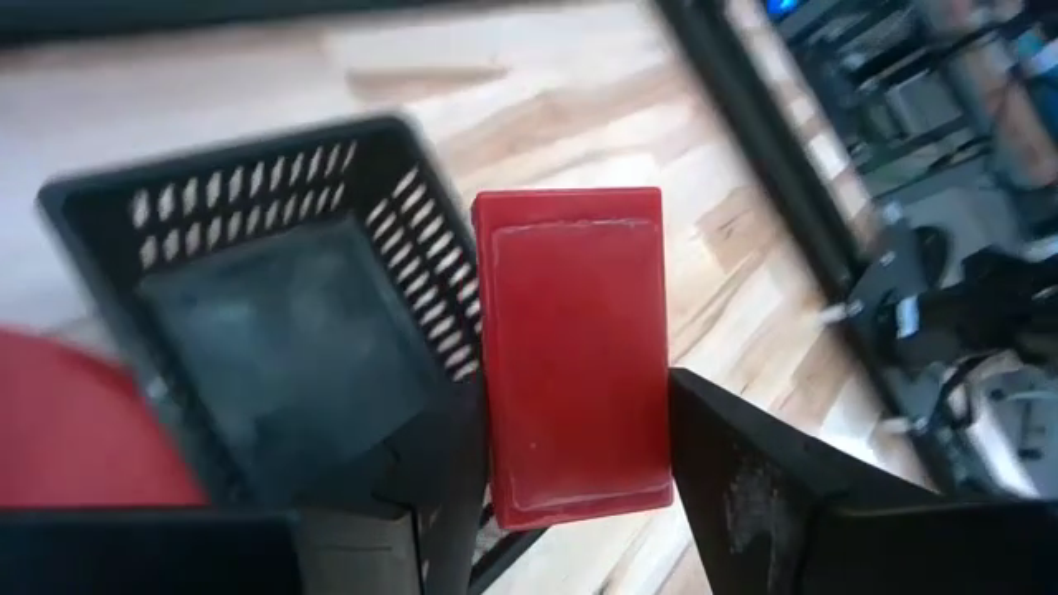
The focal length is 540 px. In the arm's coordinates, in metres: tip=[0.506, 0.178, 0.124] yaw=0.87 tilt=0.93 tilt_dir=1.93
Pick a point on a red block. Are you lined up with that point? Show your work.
Red block: pixel (569, 357)
Where the gripper would land if it went straight down: (582, 396)
Offset right in the picture: about -0.013 m
Offset up in the picture: about 0.002 m
Picture right, in the arm's axes = (cos(yaw), sin(yaw)) = (cos(0.87), sin(0.87)) = (0.645, 0.764)
Picture up, in the arm's axes = (-sin(yaw), cos(yaw)) = (-0.764, 0.645)
Move = offset right * picture right + offset up * picture up = -0.013 * (0.645, 0.764) + 0.002 * (-0.764, 0.645) = (-0.010, -0.009) m
Target = tip + move = (0.506, 0.178) + (-0.010, -0.009) = (0.496, 0.169) m
Distance to move = sqrt((-0.010)^2 + (-0.009)^2) = 0.013 m
Lined up (within 0.02 m)? 0.013 < 0.02, so yes
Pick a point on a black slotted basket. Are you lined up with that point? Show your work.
Black slotted basket: pixel (283, 314)
Where the gripper would land if it went straight down: (582, 396)
Offset right in the picture: about -0.044 m
Offset up in the picture: about 0.053 m
Picture right, in the arm's axes = (cos(yaw), sin(yaw)) = (cos(0.87), sin(0.87)) = (0.645, 0.764)
Picture up, in the arm's axes = (-sin(yaw), cos(yaw)) = (-0.764, 0.645)
Move = offset right * picture right + offset up * picture up = -0.044 * (0.645, 0.764) + 0.053 * (-0.764, 0.645) = (-0.069, 0.001) m
Target = tip + move = (0.506, 0.178) + (-0.069, 0.001) = (0.437, 0.179) m
Distance to move = sqrt((-0.069)^2 + 0.001^2) = 0.069 m
Lined up (within 0.02 m)? 0.069 >= 0.02, so no
